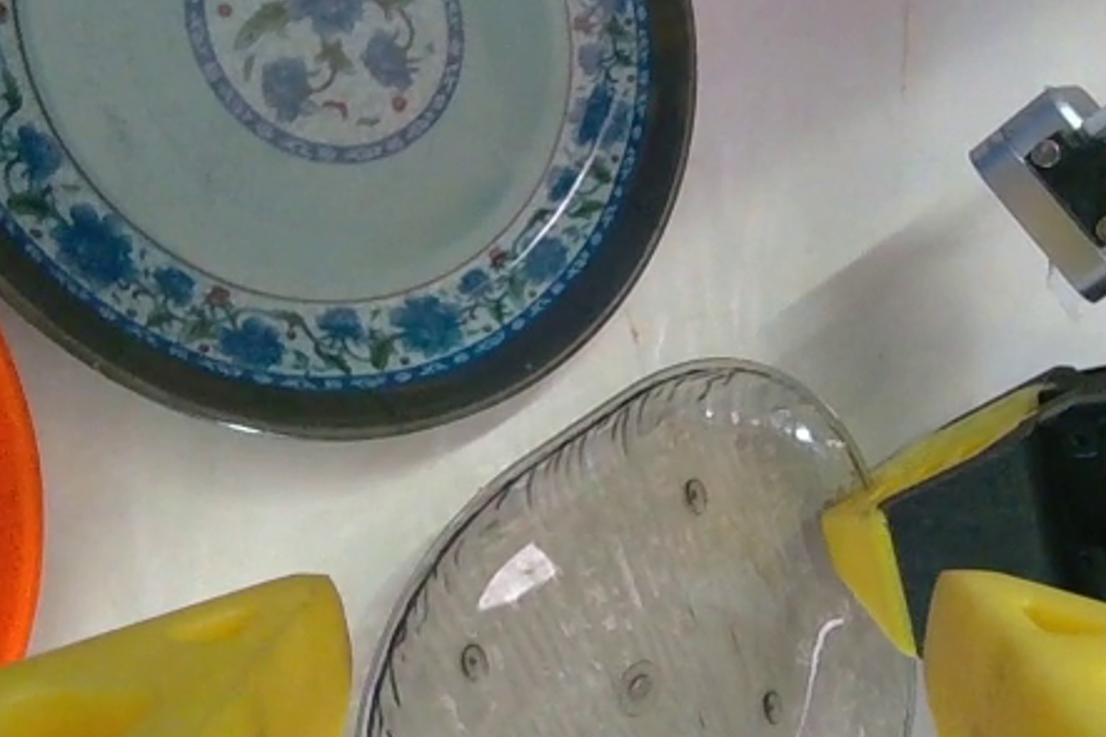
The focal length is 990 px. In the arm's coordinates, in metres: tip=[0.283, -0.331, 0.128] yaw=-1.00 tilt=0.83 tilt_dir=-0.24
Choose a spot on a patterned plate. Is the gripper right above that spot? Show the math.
Patterned plate: pixel (278, 58)
Where the gripper would land: (271, 494)
Offset right in the image ≈ -0.002 m
Offset up in the image ≈ 0.080 m
Image right, in the arm's axes = (cos(yaw), sin(yaw)) = (cos(-1.00), sin(-1.00)) = (0.540, -0.841)
Image up, in the arm's axes = (-sin(yaw), cos(yaw)) = (0.841, 0.540)
Move = offset right × image right + offset up × image up = -0.002 × (0.540, -0.841) + 0.080 × (0.841, 0.540) = (0.066, 0.045) m
Target = tip + move = (0.283, -0.331) + (0.066, 0.045) = (0.349, -0.286) m
Distance to move = √(0.066² + 0.045²) = 0.080 m
Lined up (within 0.02 m)? 0.080 ≥ 0.02, so no
